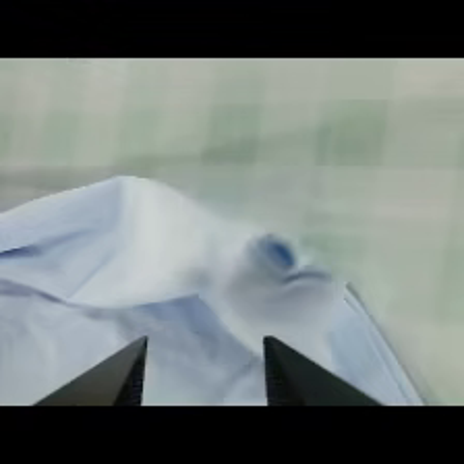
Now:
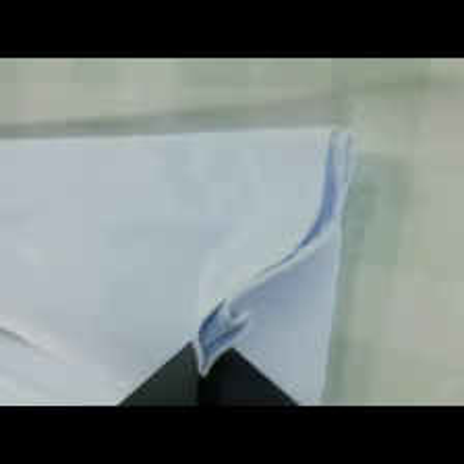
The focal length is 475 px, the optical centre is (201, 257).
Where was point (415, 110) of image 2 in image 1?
out of view
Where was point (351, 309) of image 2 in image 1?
out of view
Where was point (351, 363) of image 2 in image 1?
out of view
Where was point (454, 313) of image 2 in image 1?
out of view
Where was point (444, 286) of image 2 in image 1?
out of view
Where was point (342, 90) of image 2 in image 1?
out of view
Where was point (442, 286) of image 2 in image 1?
out of view
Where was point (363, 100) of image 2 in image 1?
out of view
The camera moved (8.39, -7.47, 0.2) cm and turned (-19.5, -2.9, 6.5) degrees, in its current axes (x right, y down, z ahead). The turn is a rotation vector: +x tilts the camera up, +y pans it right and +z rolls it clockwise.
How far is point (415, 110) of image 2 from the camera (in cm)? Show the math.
Match in image 1: out of view, so can't triangulate
Estimated depth ≈ 19.6 cm
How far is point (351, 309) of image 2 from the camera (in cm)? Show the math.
Match in image 1: out of view, so can't triangulate
Estimated depth ≈ 23.4 cm
